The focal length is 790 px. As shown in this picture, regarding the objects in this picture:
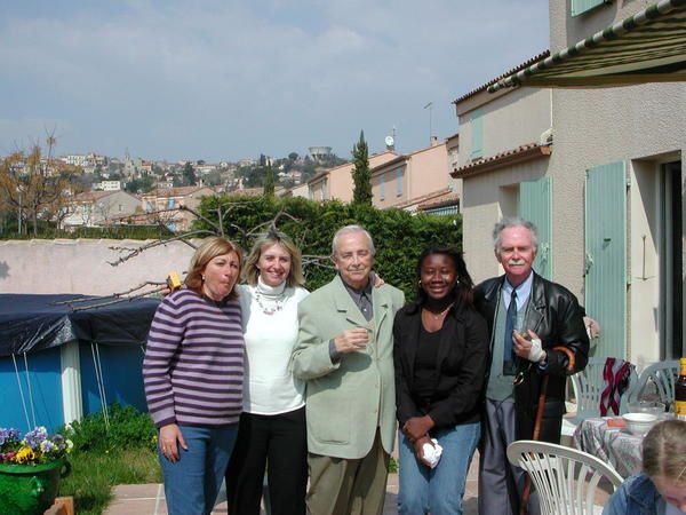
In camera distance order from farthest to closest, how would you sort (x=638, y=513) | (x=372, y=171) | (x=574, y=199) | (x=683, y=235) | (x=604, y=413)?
(x=372, y=171)
(x=574, y=199)
(x=683, y=235)
(x=604, y=413)
(x=638, y=513)

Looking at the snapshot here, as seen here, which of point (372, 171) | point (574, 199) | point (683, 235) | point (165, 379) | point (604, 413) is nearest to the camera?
point (165, 379)

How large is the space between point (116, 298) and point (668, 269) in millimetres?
4772

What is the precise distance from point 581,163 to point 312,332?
4985 mm

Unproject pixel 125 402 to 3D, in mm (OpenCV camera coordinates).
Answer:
(-1968, 1307, 7113)

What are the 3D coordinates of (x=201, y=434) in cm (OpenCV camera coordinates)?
(-60, 75, 336)

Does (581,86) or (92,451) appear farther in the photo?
(92,451)

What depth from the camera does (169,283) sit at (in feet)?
12.4

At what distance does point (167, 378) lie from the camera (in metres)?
3.33

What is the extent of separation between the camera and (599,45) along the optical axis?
8.63 feet

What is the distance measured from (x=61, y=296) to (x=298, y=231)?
18.7ft

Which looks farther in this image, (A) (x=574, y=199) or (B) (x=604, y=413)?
(A) (x=574, y=199)

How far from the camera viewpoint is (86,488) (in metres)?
5.39

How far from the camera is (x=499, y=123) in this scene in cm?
1090

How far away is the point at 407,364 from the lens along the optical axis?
344cm

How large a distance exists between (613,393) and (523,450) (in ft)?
7.83

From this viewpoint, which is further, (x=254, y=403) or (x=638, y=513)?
(x=254, y=403)

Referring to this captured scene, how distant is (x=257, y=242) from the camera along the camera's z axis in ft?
12.3

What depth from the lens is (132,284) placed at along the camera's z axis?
54.0ft

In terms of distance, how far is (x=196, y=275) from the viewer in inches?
136

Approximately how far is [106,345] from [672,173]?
5.08 m

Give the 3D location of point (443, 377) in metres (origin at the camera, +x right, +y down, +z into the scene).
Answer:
(0.43, 0.52, 3.40)

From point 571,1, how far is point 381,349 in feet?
17.6
